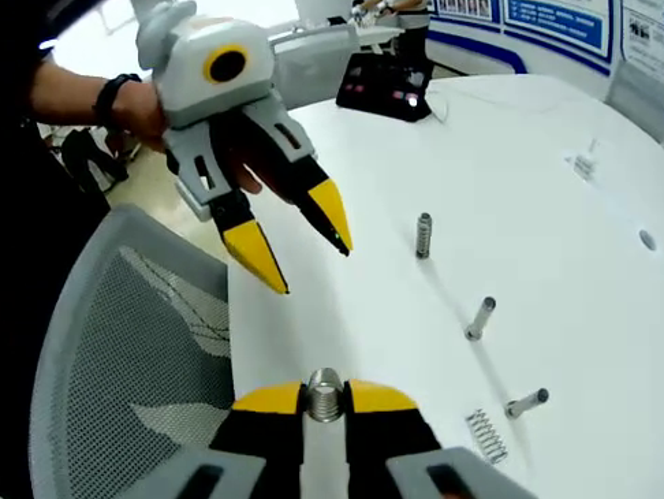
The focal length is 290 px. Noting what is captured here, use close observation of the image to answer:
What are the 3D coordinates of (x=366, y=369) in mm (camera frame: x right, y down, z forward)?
(31, 107, 238)

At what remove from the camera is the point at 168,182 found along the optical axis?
2.323 meters

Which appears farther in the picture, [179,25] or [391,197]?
[391,197]

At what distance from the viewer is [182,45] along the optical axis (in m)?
0.108

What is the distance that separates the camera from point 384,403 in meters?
0.083

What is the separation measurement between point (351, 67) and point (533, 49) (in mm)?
2296

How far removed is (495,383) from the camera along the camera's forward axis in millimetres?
202

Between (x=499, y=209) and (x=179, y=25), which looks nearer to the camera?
(x=179, y=25)

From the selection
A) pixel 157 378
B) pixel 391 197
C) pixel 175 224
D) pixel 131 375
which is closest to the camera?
pixel 131 375

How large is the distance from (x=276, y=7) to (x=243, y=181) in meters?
4.445

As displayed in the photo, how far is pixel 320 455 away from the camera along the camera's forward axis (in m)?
0.193

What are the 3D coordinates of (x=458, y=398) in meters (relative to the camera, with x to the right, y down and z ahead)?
(0.107, 0.126, 0.203)

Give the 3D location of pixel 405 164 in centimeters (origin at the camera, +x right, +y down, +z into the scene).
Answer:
(11.5, -13.2, 42.7)

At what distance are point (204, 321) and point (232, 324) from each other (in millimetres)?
56

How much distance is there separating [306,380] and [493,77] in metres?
0.960

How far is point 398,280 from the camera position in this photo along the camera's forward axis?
0.293 meters

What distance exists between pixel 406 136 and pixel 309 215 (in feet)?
1.265

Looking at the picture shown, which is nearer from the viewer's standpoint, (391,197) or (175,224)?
(391,197)

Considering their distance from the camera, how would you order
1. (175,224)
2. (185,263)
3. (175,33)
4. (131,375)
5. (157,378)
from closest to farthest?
(175,33) < (131,375) < (157,378) < (185,263) < (175,224)

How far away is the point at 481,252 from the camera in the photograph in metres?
0.295

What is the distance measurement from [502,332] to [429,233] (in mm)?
123

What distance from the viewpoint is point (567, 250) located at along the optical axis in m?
0.265

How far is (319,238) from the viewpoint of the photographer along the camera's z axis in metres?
0.354
